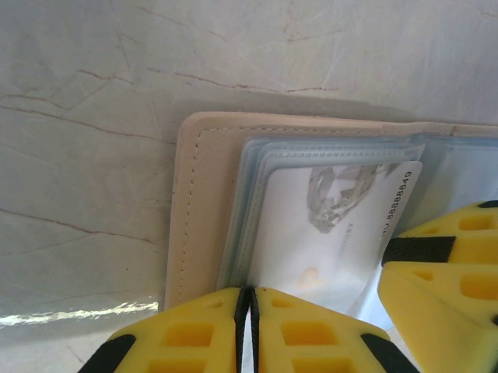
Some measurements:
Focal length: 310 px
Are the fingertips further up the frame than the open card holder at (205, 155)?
No.
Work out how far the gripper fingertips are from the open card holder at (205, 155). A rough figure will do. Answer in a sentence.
The gap from the gripper tips to the open card holder at (205, 155) is around 5 cm.
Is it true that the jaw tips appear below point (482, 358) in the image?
No.
